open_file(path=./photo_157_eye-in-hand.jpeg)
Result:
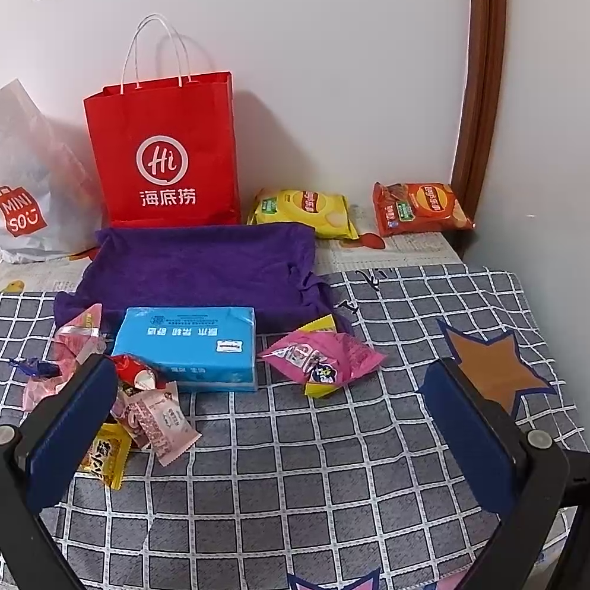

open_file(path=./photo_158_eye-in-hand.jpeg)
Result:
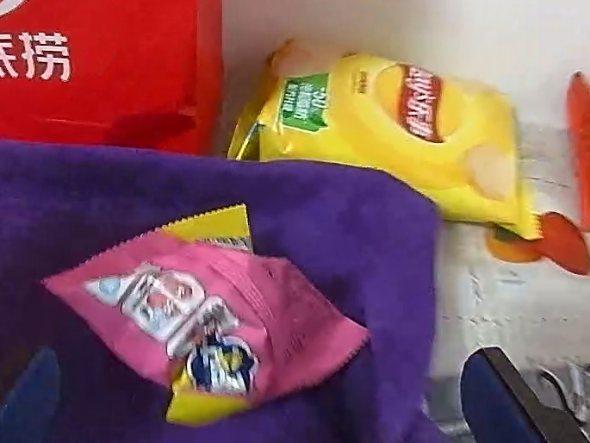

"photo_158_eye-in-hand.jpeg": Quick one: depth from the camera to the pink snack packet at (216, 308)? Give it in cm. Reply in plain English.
Relative to the camera, the pink snack packet at (216, 308) sits at a depth of 19.4 cm.
